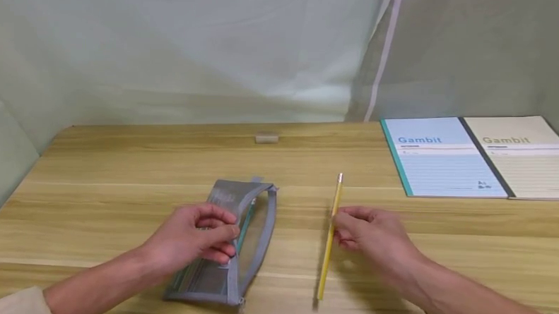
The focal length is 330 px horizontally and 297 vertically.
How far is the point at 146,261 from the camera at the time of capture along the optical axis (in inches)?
13.33

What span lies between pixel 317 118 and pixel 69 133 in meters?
0.549

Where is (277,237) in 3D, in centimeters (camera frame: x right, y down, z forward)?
(-0.4, 13.4, 52.1)

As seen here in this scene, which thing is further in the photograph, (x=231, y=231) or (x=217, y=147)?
(x=217, y=147)

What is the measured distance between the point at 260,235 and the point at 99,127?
0.462 metres

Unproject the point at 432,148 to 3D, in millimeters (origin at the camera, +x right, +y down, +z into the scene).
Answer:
(279, -18, 660)

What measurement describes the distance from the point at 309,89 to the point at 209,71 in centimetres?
19.3

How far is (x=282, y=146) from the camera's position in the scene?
0.665m

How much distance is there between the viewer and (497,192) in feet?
1.932

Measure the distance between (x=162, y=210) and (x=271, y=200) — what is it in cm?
18.3

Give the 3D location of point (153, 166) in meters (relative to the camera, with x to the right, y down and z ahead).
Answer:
(-0.240, 0.021, 0.613)

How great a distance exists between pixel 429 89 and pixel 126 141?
0.611m

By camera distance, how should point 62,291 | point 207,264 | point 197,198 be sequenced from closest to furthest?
point 62,291, point 207,264, point 197,198

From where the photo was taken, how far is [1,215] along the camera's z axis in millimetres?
532

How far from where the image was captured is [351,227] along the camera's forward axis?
0.417 meters

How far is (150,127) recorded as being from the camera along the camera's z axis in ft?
2.296

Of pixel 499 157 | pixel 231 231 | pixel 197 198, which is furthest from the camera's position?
pixel 499 157

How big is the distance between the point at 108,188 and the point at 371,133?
1.700 ft

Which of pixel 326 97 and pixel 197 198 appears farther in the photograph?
pixel 326 97

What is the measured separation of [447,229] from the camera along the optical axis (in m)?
0.538

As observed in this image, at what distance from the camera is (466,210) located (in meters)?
0.567

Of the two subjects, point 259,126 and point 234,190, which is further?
point 259,126

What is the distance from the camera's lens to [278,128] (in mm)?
709
